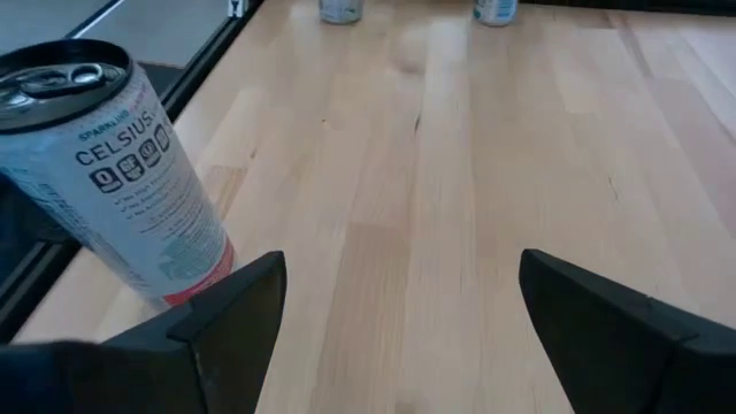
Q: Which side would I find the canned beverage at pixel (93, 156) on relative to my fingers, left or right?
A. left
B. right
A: A. left
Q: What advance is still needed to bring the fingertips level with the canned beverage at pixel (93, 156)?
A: 1in
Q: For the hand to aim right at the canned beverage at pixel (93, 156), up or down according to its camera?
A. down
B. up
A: B. up
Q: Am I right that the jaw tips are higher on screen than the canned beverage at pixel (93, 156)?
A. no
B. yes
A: A. no
